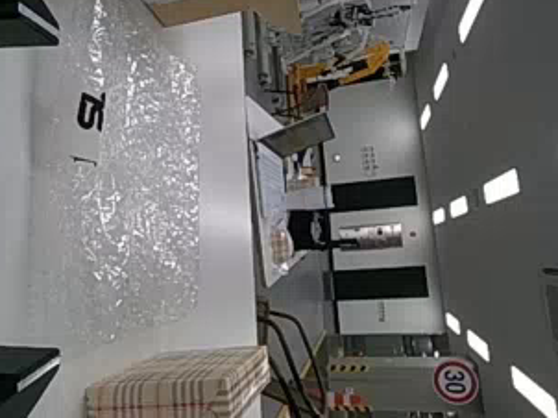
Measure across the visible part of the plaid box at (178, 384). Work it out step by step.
True size: about 13.6 cm
Endpoints: (88, 390), (269, 380)
Size in the image = sqrt((269 - 88)^2 + (390 - 380)^2) = 181 px
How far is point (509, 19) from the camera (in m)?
4.25
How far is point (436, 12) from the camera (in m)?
6.95
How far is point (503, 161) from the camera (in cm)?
486.4
